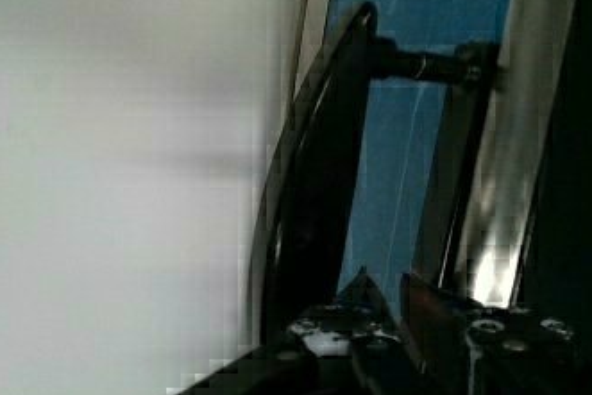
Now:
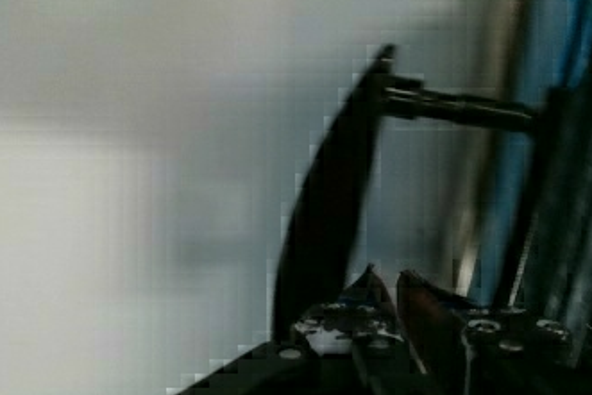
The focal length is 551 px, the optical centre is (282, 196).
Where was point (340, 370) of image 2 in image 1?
on the gripper
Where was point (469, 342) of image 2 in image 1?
on the gripper
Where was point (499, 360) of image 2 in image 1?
on the gripper
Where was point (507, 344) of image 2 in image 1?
on the gripper
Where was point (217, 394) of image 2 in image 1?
on the gripper
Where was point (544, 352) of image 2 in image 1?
on the gripper
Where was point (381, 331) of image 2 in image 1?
on the gripper
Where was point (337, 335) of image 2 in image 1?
on the gripper
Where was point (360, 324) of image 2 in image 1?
on the gripper
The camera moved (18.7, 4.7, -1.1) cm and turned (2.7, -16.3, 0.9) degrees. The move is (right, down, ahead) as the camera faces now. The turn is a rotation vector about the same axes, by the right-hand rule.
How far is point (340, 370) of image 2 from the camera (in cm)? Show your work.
In image 1: it moves with the camera, so can't triangulate
Depth by eye ≈ 10.5 cm
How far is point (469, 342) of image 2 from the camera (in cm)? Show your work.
In image 1: it moves with the camera, so can't triangulate
Depth by eye ≈ 12.2 cm
